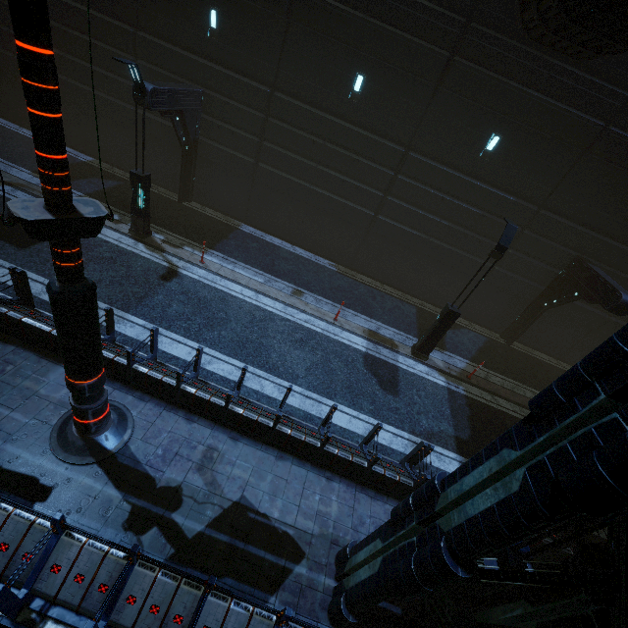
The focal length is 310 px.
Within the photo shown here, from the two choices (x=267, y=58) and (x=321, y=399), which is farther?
(x=267, y=58)

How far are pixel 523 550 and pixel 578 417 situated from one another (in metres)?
4.03

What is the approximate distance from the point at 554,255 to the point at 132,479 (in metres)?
17.0

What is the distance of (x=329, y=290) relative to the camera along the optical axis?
14047 millimetres

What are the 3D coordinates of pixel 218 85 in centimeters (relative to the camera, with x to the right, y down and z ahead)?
(-397, -946, 1302)

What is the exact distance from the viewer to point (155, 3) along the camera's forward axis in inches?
479

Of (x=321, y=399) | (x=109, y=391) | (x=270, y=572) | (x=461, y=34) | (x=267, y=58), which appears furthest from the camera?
(x=267, y=58)

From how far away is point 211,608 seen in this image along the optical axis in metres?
4.76

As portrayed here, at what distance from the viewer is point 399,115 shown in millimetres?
12375

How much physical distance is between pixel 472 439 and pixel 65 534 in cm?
1043

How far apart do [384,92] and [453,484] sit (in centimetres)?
1346

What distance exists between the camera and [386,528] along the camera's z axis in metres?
5.03

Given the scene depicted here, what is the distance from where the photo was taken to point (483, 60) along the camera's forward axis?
35.5 ft

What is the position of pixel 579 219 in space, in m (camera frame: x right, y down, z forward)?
(10.94, -3.90, 12.95)

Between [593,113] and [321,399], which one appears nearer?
[321,399]

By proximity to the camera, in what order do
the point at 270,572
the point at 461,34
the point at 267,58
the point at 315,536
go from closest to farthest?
1. the point at 270,572
2. the point at 315,536
3. the point at 461,34
4. the point at 267,58

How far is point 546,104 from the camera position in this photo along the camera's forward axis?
1109 centimetres

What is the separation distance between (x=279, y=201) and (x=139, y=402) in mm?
11223

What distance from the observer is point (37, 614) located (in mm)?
4570

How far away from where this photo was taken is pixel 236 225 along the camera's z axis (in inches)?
623

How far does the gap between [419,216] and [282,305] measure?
24.5 feet

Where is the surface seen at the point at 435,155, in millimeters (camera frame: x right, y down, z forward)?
(4960, -6486, 12852)

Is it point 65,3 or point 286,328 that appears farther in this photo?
point 65,3
